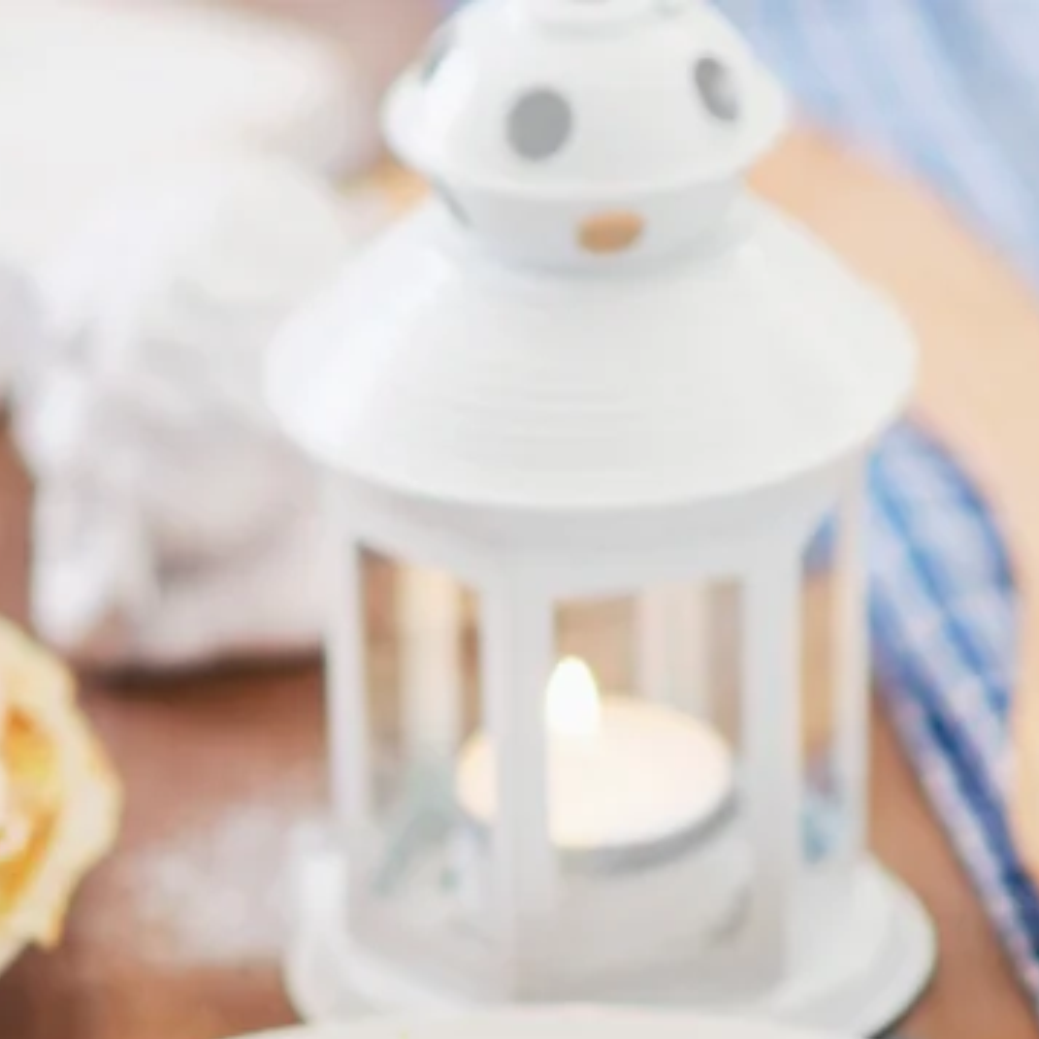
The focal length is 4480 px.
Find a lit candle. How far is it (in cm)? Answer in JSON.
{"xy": [612, 769], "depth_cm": 68.5}
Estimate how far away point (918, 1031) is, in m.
0.676
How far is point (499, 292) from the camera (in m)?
0.630
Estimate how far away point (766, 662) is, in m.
0.646
